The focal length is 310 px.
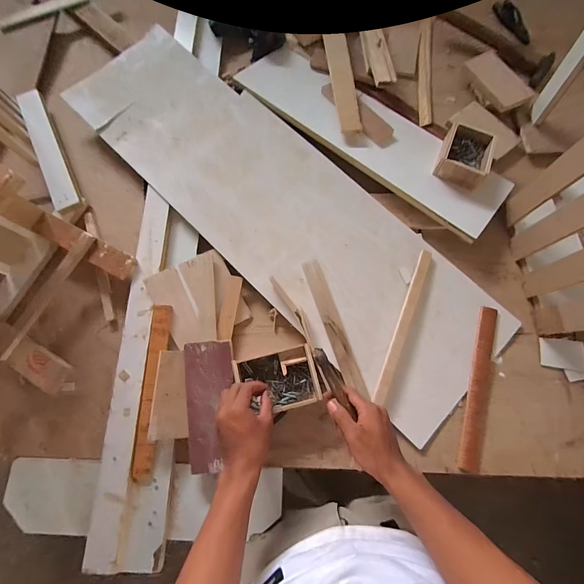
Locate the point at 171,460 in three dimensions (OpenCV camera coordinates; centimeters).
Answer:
(-21.6, 30.1, 55.1)

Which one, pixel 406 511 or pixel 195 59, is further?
pixel 195 59

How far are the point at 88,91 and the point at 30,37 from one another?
262 millimetres

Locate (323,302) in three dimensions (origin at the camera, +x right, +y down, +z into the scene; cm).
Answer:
(6.3, 2.0, 60.8)

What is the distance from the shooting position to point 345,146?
675 mm

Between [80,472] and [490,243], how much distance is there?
0.91 m

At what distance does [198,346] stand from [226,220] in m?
0.26

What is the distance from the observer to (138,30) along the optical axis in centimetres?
76.8

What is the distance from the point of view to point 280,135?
69.2 cm

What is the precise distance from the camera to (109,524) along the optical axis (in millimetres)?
507

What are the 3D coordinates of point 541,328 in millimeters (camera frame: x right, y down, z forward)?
(480, 69, 592)

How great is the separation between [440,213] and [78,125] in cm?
84.8

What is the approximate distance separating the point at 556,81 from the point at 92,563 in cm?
124.9

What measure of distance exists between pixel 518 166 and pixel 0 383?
1170 mm

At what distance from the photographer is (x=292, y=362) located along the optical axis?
1.860ft

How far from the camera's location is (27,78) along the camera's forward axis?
77.3 cm

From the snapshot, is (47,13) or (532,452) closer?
(532,452)

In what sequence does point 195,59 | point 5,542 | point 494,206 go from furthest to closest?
point 5,542
point 195,59
point 494,206

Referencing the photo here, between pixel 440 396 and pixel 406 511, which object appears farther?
pixel 440 396

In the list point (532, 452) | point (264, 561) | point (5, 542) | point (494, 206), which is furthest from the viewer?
point (5, 542)

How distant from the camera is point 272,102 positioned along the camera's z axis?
71.7 cm

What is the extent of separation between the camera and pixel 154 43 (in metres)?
0.75

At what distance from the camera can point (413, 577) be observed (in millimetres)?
356
